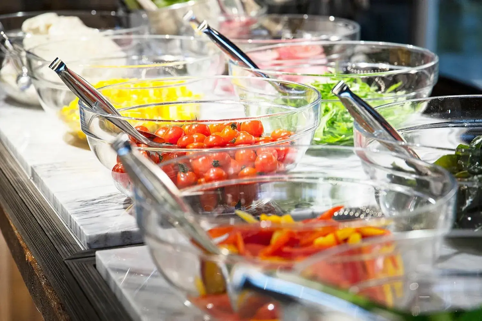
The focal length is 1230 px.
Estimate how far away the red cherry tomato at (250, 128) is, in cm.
150.8
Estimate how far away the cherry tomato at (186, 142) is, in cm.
148.8
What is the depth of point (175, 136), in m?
1.50
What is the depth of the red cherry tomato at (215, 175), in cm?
138.7
